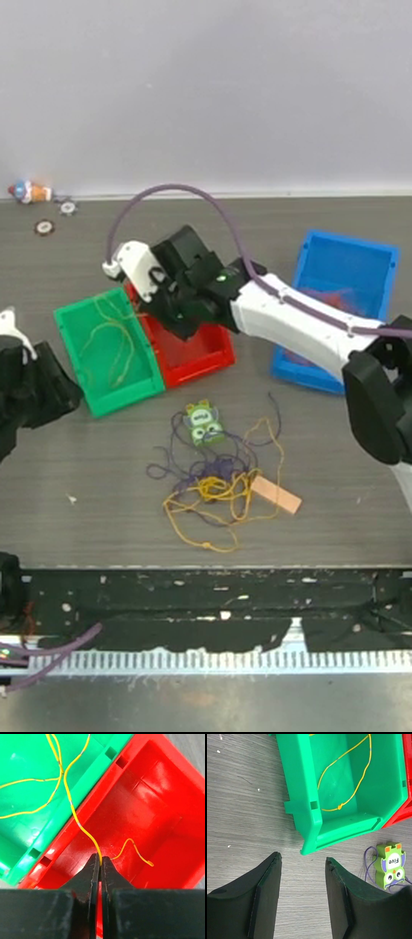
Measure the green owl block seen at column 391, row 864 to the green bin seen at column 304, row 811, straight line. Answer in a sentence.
I'd say 19.3 cm.
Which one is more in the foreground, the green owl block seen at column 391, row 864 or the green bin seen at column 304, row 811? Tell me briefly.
The green bin, by the look of it.
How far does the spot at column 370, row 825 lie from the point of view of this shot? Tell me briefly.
Looks like 23.9 cm.
